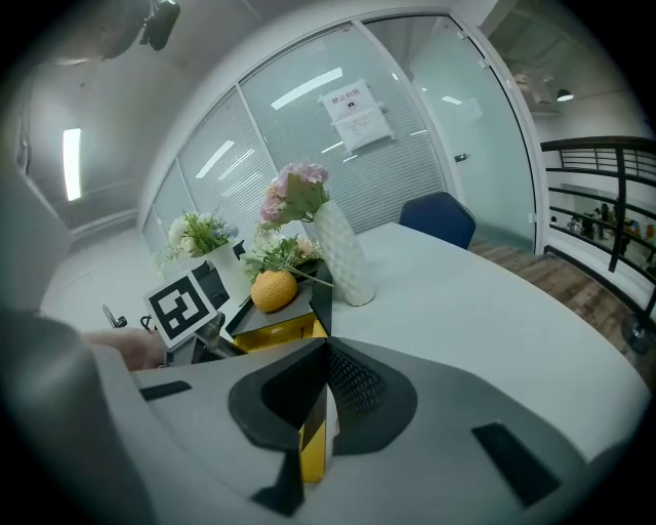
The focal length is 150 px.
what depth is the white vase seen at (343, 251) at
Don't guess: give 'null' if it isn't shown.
260 mm.
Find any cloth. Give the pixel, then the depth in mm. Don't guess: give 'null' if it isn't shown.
null
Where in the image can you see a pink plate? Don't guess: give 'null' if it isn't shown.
null
